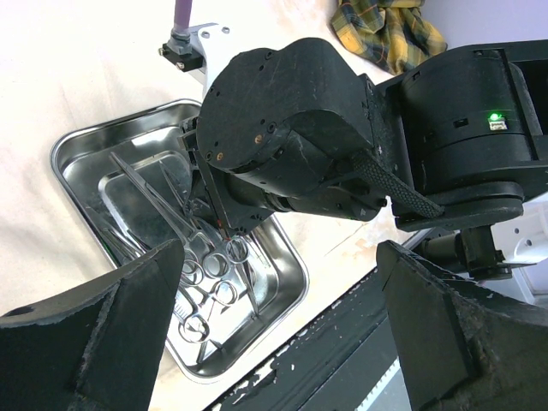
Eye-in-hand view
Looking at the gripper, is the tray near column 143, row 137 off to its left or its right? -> left
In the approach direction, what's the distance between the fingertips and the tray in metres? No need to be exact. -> about 0.19 metres
